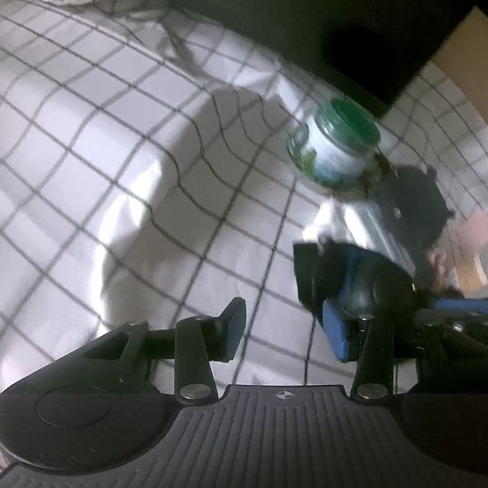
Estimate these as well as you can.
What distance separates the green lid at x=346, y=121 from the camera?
272 mm
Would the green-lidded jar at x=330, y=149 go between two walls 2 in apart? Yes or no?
no
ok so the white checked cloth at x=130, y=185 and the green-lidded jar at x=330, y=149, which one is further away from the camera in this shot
the green-lidded jar
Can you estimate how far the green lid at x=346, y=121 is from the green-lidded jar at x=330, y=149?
31 mm
